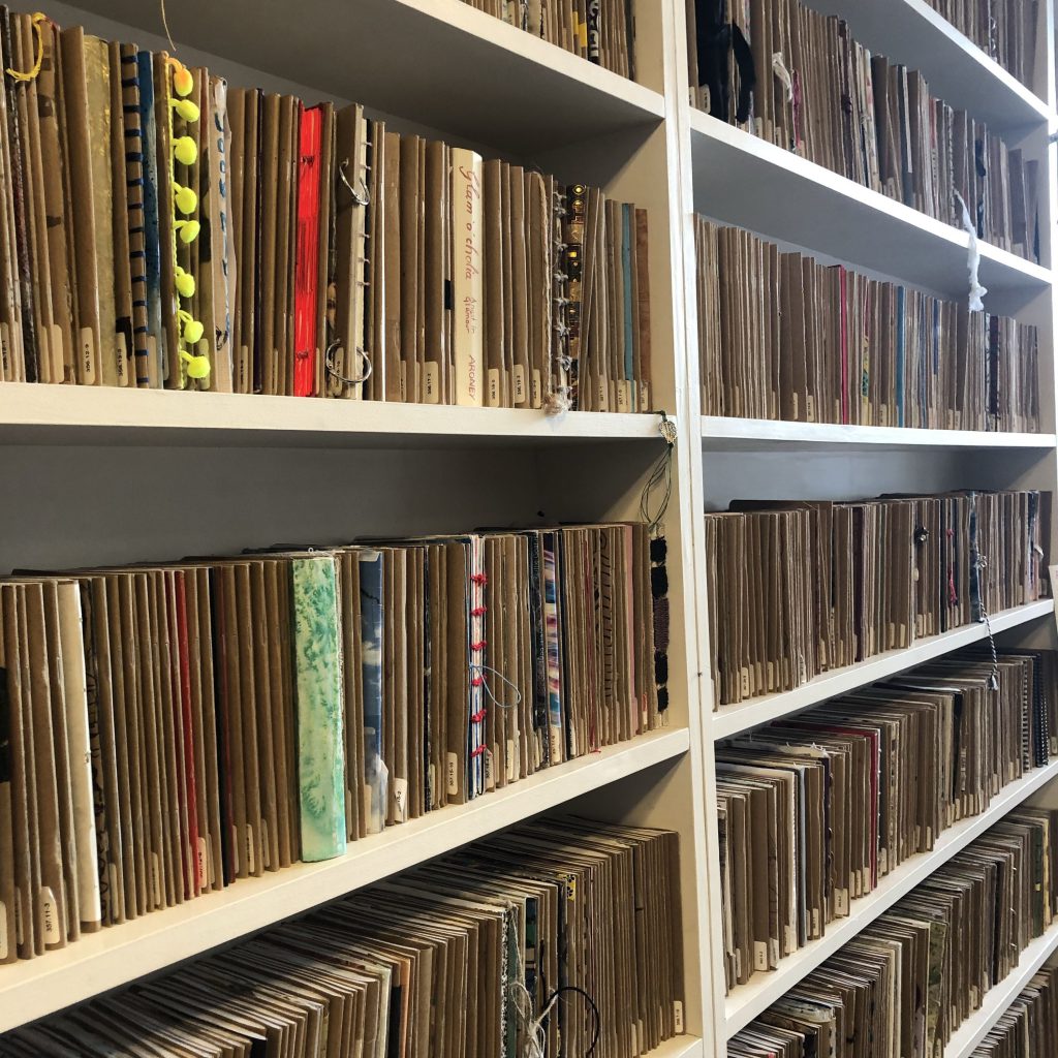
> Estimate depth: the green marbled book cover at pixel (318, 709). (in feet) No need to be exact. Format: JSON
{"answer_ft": 4}
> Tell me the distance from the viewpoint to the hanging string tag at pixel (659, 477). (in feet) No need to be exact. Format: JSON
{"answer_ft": 4}
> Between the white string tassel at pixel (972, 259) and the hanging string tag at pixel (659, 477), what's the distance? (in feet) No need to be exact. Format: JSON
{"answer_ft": 2}
